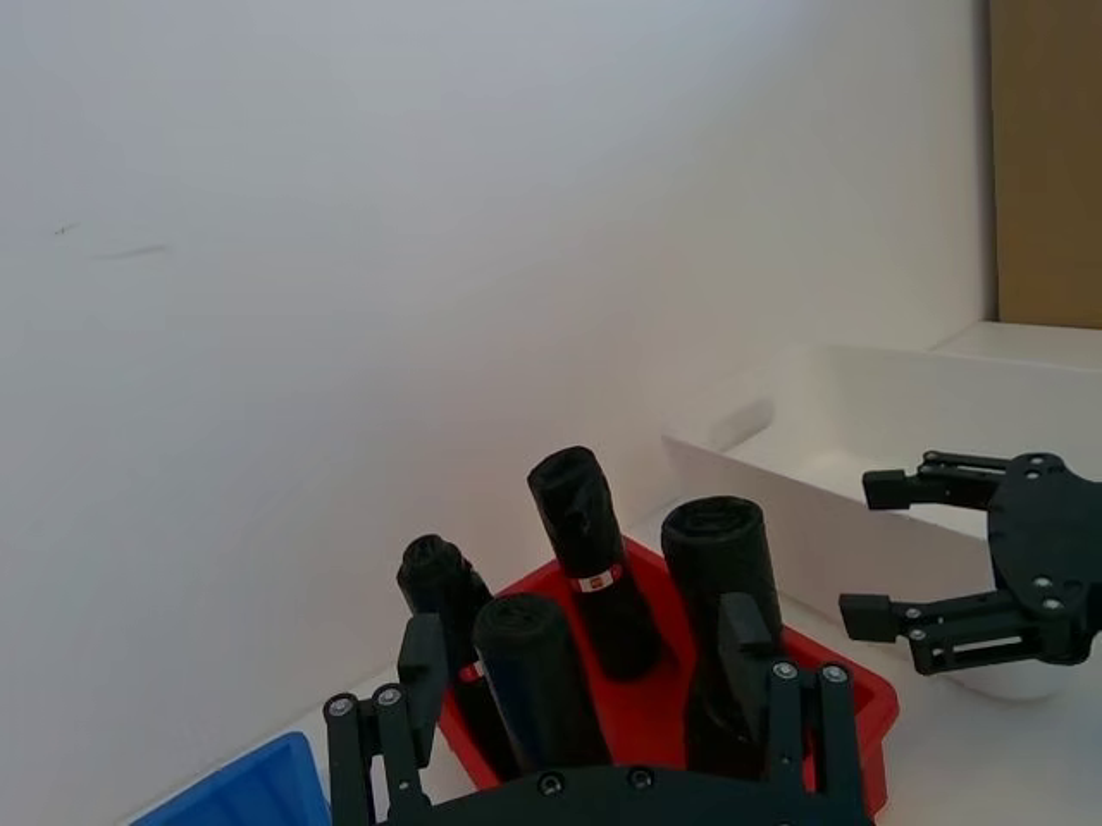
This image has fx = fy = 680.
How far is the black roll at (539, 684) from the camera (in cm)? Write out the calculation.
True size ≈ 3.8 cm
Endpoints: (496, 699), (583, 670)
Size in pixels = √((583 − 496)² + (699 − 670)²) = 92 px
Distance = focal length × true size / size in pixels = 680 × 3.8 / 92 = 28.1 cm
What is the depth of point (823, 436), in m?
0.624
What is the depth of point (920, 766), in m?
0.343
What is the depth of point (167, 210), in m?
0.419
